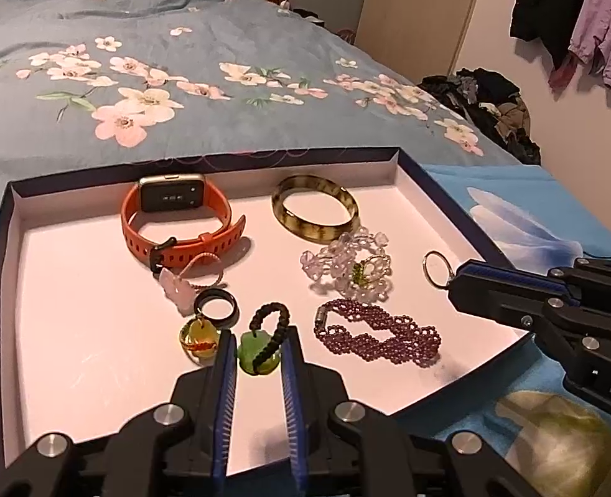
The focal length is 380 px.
Report the depth value at point 305,190. Use cm.
Looking through the camera, point 305,190 is about 28.5 centimetres away.
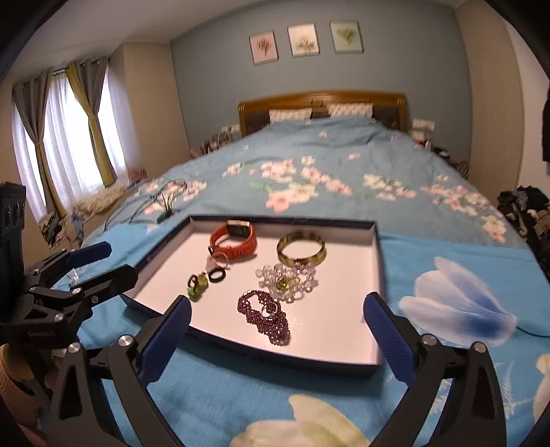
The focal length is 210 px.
Report the depth value at point 165,175. Use cm.
Looking through the camera, point 165,175 is about 116.0 centimetres away.
